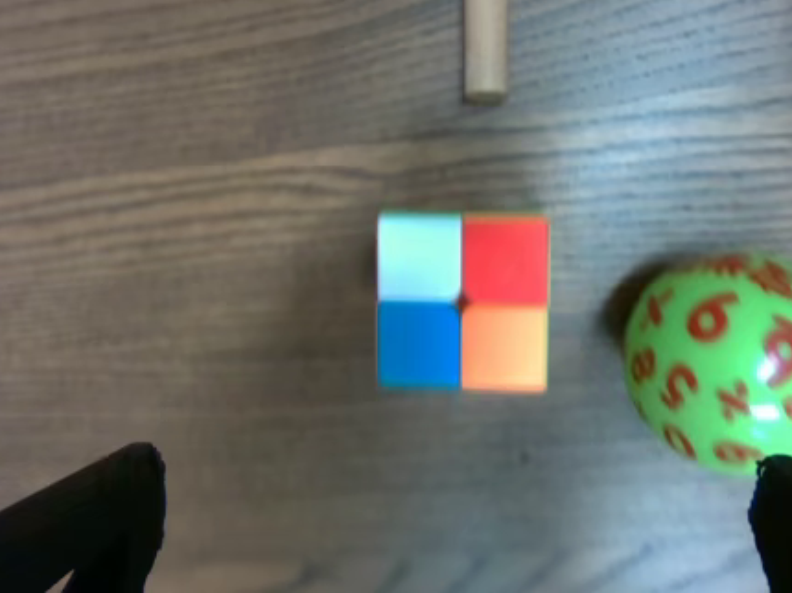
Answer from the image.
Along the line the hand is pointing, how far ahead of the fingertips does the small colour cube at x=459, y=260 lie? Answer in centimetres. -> 8.2
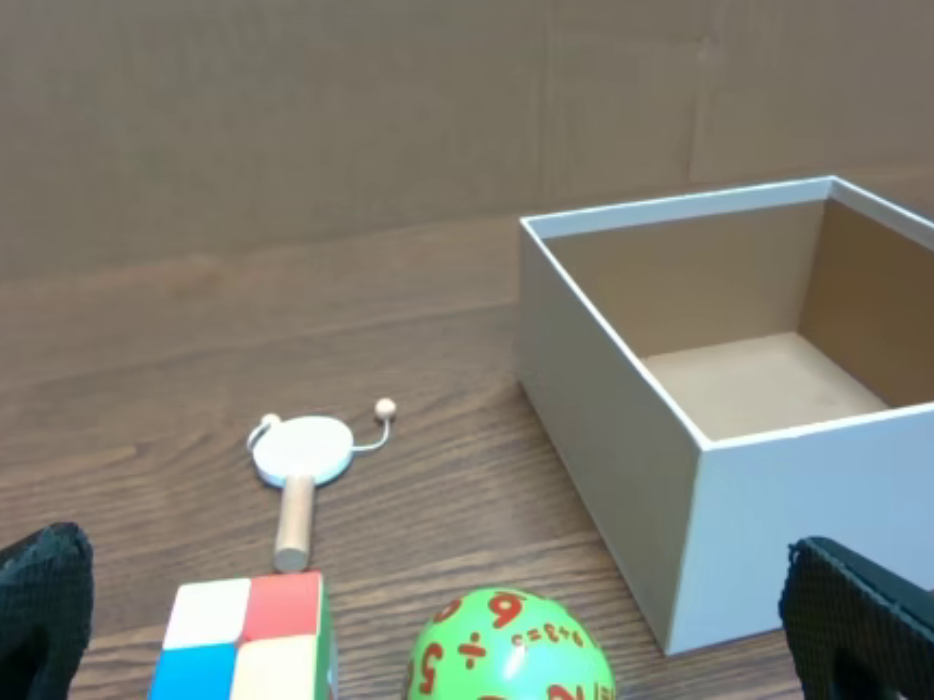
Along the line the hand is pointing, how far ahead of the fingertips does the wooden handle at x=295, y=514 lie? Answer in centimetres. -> 17.1
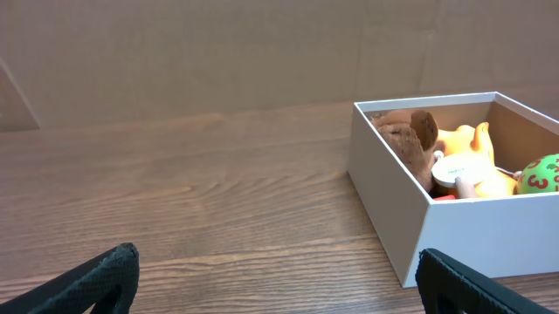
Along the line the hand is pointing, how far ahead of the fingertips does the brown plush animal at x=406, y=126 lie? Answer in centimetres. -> 19.9
